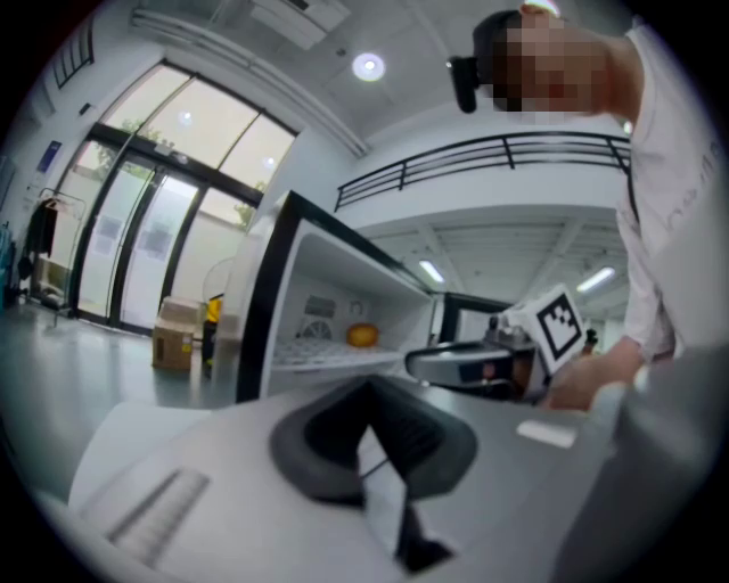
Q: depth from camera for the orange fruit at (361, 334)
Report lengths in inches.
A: The camera is 15.8 inches from the orange fruit at (361, 334).
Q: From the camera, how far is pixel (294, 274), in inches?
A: Roughly 14.1 inches from the viewpoint.
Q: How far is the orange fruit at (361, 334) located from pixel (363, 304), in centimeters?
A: About 13.9 centimeters.
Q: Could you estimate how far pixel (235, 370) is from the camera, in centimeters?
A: Close to 12.5 centimeters.
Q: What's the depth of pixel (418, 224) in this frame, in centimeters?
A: Pixel (418, 224) sits about 204.1 centimeters away.
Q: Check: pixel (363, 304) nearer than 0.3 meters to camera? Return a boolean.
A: false
